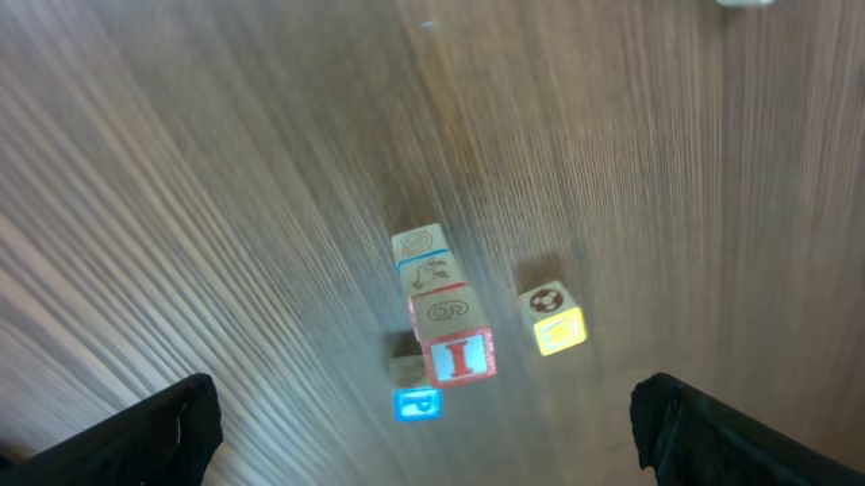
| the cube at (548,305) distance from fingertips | 19 cm |
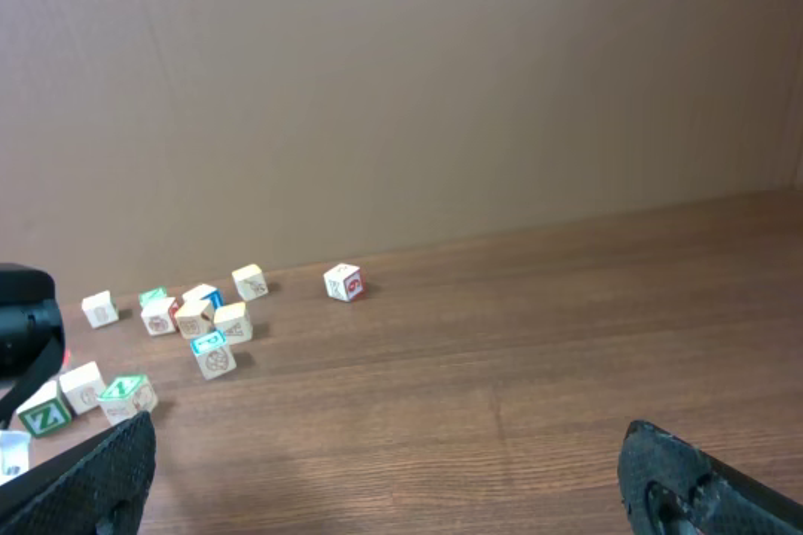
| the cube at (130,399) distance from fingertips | 38 cm |
